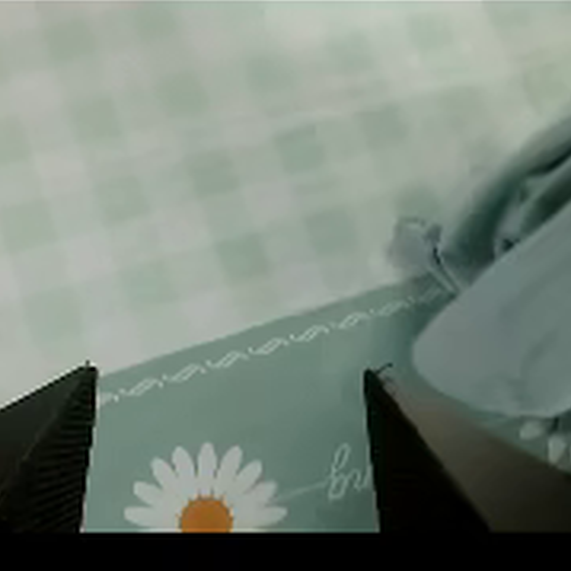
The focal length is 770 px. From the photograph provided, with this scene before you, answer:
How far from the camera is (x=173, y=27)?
66.5 centimetres

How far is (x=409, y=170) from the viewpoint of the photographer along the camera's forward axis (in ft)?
2.173

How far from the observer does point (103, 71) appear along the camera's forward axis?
2.115ft

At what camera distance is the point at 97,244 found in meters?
0.605

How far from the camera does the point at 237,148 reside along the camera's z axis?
645 millimetres

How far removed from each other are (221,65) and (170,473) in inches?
13.65

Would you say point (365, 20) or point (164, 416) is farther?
point (365, 20)

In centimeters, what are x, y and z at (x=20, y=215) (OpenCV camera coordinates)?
(-21.2, -5.6, 60.2)

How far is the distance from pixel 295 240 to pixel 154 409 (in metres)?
0.177

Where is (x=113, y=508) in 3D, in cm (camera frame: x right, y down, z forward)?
(-12.6, 16.4, 55.7)

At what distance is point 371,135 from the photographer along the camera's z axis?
66.6 centimetres

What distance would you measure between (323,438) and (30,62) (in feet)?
1.296

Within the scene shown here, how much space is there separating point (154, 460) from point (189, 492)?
1.38 inches

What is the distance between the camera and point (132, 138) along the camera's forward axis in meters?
0.633

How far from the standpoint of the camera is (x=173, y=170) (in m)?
0.631

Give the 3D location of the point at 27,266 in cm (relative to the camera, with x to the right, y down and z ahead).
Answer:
(-20.3, -1.5, 59.3)

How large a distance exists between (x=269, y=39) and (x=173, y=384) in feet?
1.036

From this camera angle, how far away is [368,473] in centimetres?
58.7

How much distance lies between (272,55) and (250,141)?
0.283ft
